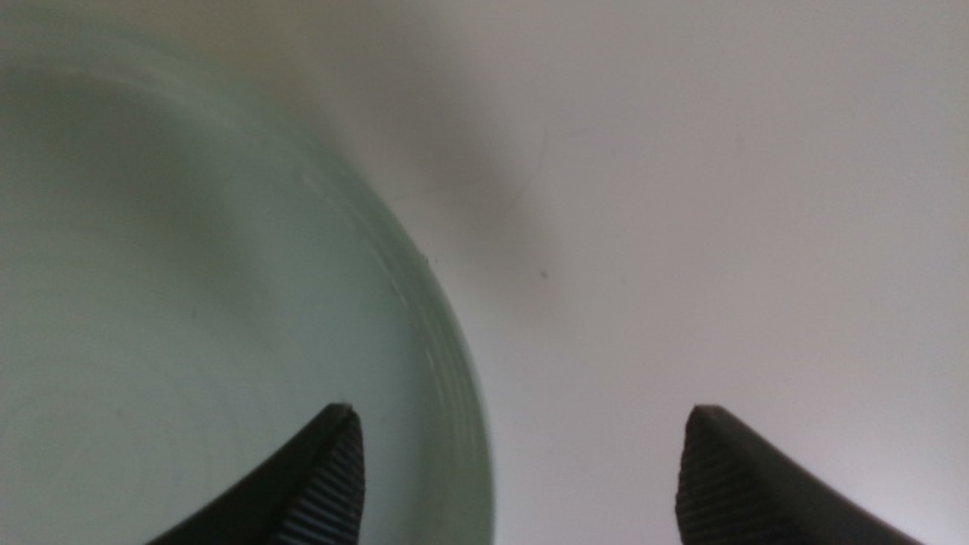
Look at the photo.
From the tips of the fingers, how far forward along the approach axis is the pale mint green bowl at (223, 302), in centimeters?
2.7 centimeters
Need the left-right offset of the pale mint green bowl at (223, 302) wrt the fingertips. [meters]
left: 0.059 meters
